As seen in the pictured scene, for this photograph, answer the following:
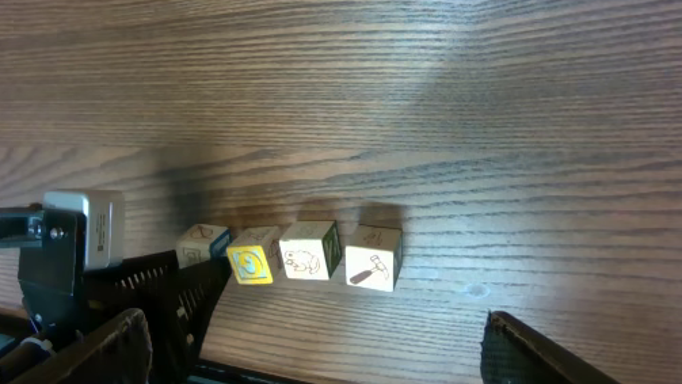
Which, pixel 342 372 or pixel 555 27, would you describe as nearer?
pixel 555 27

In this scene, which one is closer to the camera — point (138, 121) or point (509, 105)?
point (509, 105)

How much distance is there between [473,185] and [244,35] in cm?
16.9

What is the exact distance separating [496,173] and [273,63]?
0.495 feet

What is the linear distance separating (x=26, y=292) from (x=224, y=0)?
0.670 feet

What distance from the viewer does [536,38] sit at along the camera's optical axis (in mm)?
227

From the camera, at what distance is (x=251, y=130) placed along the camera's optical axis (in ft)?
0.977

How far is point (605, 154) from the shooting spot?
23.9 cm

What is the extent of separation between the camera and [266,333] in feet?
1.209

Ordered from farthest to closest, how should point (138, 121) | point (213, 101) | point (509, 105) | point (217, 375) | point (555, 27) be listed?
1. point (217, 375)
2. point (138, 121)
3. point (213, 101)
4. point (509, 105)
5. point (555, 27)

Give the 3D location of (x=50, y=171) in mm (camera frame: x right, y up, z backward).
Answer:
(-258, 18, -374)

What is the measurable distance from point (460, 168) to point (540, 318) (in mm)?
110

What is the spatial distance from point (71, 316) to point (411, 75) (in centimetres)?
22.8

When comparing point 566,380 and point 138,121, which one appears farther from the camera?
point 138,121

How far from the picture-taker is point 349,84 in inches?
10.43

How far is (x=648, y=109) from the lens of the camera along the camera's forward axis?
225mm

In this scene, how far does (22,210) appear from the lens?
0.719 ft

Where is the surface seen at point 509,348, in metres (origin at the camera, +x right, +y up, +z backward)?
(0.031, -0.029, -0.085)

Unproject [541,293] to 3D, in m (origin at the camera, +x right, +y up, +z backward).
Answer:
(0.123, -0.062, -0.281)

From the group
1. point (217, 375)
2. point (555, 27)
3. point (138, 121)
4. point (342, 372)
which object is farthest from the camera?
point (217, 375)

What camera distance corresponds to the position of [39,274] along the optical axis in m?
0.221

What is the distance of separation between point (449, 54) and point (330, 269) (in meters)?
0.151

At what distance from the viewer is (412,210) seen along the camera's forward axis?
11.21 inches
